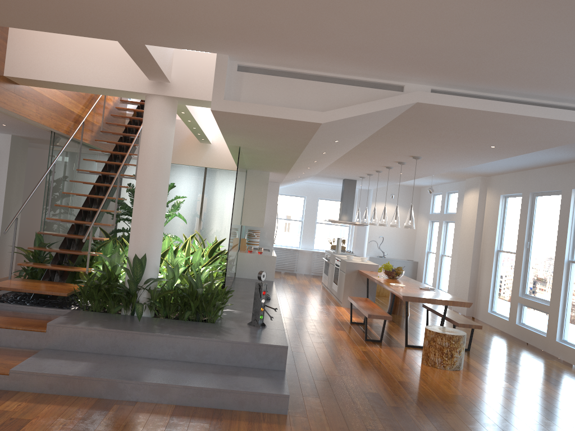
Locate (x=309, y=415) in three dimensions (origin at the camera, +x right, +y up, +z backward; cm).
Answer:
(17, -154, -385)

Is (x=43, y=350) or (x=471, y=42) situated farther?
(x=43, y=350)

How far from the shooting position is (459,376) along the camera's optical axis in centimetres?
536

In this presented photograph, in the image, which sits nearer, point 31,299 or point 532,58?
point 532,58

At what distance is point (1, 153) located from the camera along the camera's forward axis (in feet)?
26.2

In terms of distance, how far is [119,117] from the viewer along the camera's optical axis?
26.5ft

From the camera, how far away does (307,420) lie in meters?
3.74

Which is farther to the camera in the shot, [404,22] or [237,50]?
[237,50]

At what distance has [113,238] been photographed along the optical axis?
6787 millimetres

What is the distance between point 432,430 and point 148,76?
3978 mm

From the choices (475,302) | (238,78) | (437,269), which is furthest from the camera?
(437,269)

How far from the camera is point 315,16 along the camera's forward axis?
9.71 feet

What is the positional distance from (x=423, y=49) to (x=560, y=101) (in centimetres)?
161

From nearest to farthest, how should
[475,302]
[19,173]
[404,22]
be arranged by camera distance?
1. [404,22]
2. [19,173]
3. [475,302]

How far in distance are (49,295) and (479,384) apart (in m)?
4.71

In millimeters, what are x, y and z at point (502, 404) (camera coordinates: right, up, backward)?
(1987, -1748, -4606)

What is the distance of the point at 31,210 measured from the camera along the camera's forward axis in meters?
9.27

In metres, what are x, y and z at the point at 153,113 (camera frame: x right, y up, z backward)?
(-1.34, 1.02, -4.96)

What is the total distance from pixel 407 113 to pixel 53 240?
5039mm

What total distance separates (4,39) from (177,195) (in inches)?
186

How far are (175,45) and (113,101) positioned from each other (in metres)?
5.02

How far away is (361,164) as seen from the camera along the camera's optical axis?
828 cm

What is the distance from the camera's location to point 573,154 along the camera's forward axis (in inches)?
250
